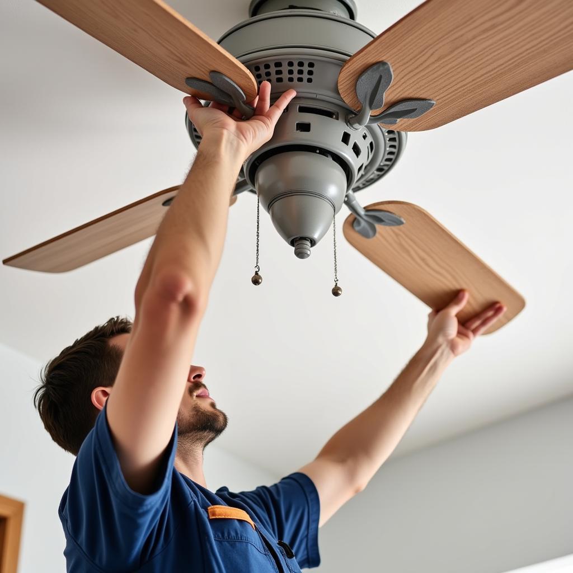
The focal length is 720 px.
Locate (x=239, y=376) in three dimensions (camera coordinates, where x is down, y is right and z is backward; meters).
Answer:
(0.29, -0.15, -2.34)

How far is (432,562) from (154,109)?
2004mm

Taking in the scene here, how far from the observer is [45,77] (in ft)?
4.27

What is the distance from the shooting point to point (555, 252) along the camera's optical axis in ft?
6.19

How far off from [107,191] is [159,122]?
0.24m

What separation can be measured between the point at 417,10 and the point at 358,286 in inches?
47.1

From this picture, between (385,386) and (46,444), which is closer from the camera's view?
(46,444)

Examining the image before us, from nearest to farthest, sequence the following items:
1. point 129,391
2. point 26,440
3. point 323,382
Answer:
point 129,391
point 26,440
point 323,382

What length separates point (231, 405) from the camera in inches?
99.1

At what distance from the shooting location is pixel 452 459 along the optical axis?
2820mm

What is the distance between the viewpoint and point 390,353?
228cm

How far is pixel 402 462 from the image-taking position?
295 centimetres

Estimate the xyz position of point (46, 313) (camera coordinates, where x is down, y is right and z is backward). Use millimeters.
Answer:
(73, -657, -1964)

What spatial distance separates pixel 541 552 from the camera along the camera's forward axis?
2.41 m

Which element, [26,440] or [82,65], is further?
[26,440]

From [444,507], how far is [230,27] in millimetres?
2076

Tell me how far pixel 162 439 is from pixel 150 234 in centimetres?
62

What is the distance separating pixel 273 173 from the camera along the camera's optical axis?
3.56ft

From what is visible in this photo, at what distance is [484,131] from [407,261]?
0.37 metres

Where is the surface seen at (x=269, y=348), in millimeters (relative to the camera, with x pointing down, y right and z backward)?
(190, -52, -2205)

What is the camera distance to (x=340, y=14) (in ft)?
3.96

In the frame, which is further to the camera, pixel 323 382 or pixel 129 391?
pixel 323 382

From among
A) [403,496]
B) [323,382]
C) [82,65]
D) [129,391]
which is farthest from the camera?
[403,496]
